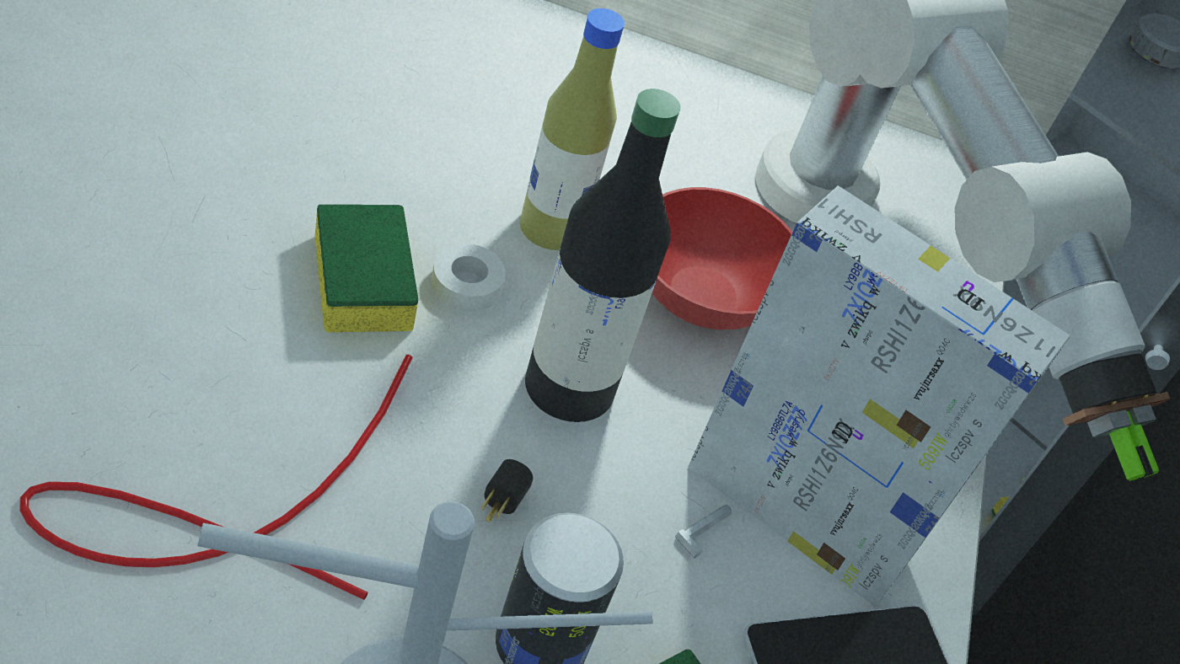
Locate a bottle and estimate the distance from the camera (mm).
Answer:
(574, 133), 1119 mm

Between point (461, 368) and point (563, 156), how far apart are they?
199mm

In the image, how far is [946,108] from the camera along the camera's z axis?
3.617 feet

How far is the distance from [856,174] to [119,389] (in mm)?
701

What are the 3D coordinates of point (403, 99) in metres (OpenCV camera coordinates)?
(-0.181, -0.226, 1.313)

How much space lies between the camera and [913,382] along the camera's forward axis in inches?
35.23

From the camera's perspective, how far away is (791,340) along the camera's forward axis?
0.943 m

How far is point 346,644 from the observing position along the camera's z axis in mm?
924

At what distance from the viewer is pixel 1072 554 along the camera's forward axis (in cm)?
172.9

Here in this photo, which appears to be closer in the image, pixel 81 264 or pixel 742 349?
pixel 742 349

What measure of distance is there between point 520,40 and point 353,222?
372 millimetres

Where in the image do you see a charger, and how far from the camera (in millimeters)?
(507,488), 998 millimeters

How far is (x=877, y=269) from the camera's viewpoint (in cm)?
87.0

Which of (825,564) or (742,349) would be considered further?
(825,564)

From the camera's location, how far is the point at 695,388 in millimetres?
1145

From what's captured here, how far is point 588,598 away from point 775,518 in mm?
251

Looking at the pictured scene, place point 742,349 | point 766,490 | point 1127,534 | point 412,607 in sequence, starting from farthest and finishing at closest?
point 1127,534
point 766,490
point 742,349
point 412,607

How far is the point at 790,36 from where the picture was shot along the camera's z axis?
1.418 metres

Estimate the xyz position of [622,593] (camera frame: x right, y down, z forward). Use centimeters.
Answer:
(2.4, 19.3, 99.7)
